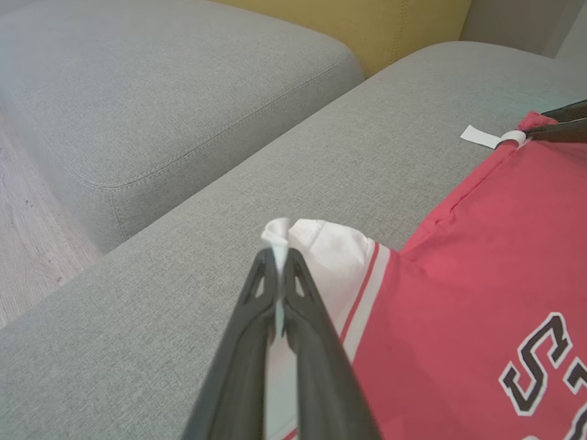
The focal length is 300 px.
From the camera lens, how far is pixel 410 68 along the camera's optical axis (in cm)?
46.2

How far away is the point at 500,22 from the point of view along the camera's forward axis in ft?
2.294

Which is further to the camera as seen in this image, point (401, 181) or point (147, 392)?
point (401, 181)

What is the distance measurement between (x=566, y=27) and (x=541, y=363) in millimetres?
802

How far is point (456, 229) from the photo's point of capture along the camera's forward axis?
0.234 meters

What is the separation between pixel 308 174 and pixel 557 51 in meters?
0.766

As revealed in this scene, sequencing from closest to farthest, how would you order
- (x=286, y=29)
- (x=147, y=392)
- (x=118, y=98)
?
(x=147, y=392), (x=118, y=98), (x=286, y=29)

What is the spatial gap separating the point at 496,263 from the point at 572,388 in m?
0.082

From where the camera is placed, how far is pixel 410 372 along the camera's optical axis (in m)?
0.168

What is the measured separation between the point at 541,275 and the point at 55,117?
627 millimetres

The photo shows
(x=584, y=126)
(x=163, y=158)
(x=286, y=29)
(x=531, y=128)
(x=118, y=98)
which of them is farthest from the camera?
(x=286, y=29)

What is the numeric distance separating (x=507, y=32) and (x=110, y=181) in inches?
34.31

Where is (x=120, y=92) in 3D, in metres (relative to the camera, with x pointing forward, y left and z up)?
(0.456, 0.265, 0.196)

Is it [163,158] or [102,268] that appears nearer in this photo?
[102,268]

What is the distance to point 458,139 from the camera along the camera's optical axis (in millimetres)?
316

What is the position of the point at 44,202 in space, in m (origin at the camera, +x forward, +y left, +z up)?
(0.820, 0.710, 0.050)

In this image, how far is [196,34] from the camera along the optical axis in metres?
0.580

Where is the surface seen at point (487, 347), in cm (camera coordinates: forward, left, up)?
(17.7, -11.4, -7.5)

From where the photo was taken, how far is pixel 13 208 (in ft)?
2.667

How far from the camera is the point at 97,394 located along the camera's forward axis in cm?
17.8

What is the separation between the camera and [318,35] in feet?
2.010

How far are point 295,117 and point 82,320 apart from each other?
41.0 centimetres

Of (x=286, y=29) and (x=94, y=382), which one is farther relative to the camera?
(x=286, y=29)
